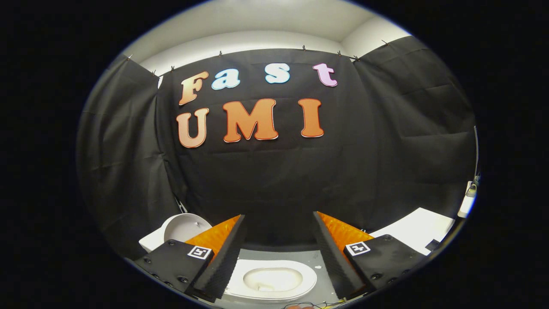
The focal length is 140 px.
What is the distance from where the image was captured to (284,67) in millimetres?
957

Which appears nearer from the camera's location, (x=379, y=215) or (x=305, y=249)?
(x=379, y=215)

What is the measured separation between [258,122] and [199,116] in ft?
1.68

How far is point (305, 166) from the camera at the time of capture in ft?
3.23

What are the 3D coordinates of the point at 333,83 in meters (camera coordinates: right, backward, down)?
(0.469, -0.976, -0.764)

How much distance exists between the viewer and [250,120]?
96.3cm

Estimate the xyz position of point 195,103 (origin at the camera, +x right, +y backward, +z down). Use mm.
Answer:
(-722, -967, -560)

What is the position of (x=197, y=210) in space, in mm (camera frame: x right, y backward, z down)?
(-790, -1121, 557)

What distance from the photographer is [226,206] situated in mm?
1061

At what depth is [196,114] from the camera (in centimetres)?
96.6

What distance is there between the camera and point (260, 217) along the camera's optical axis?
104.5cm

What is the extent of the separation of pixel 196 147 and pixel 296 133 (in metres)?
0.80

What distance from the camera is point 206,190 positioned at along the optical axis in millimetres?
1053

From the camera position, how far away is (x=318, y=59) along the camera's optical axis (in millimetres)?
964

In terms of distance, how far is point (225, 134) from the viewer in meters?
0.97

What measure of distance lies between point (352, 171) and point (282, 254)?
1105mm

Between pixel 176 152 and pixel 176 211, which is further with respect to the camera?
pixel 176 152

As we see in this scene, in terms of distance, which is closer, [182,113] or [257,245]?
[182,113]

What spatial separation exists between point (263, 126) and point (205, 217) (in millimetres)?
1099

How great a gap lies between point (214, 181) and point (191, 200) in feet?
1.35

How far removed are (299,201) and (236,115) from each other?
2.834ft
